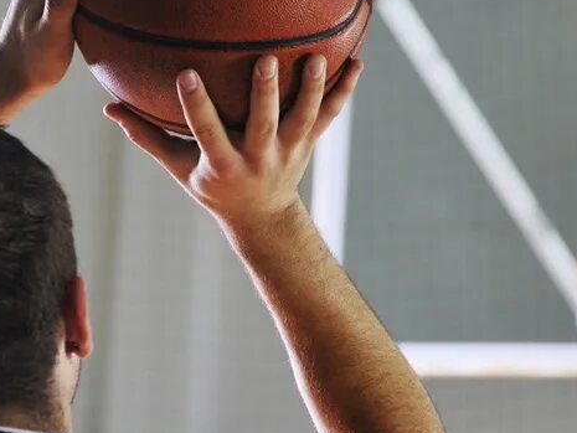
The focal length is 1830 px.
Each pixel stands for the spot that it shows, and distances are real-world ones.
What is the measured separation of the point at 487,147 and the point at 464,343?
62 cm

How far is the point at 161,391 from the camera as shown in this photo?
6.94 m

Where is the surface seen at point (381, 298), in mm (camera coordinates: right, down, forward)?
(304, 268, 5979)

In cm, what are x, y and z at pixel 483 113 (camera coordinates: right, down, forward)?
(64, -34, 602)

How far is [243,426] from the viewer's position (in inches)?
271

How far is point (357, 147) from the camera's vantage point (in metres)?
6.14

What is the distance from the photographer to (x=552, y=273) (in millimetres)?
5965

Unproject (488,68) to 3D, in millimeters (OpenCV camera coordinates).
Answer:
(656, -486, 5996)

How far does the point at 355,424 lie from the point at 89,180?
19.0ft

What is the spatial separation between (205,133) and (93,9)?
0.31 metres

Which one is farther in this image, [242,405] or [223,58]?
[242,405]

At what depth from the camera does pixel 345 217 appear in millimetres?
5937

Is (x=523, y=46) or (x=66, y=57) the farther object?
(x=523, y=46)

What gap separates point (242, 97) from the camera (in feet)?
5.13

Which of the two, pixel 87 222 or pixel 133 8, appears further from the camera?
pixel 87 222

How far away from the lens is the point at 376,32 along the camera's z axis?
20.5 ft

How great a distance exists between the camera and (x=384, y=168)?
6.17m

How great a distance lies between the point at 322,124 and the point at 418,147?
4772 millimetres

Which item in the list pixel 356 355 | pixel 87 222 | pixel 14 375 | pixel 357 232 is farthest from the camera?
pixel 87 222

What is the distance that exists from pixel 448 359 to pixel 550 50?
49.9 inches

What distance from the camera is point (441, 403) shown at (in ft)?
22.3

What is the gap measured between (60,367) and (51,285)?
60mm

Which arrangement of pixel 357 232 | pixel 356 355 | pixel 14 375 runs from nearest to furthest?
1. pixel 14 375
2. pixel 356 355
3. pixel 357 232
